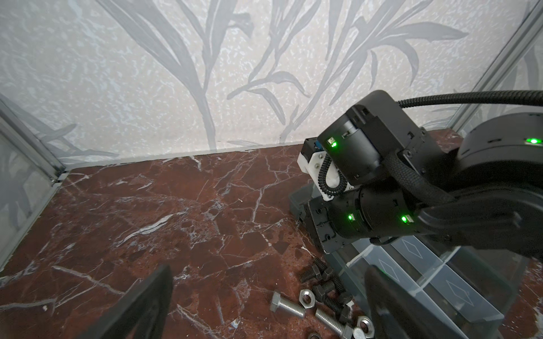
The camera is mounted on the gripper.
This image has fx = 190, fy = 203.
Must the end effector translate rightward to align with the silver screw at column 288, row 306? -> Yes
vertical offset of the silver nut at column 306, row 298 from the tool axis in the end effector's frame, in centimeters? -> down by 21.6
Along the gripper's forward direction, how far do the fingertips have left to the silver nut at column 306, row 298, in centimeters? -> 12.0
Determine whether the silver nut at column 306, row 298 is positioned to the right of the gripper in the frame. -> Yes
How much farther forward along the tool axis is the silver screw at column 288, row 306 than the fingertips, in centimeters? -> 10.6
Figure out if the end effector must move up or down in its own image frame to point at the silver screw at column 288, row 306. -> down
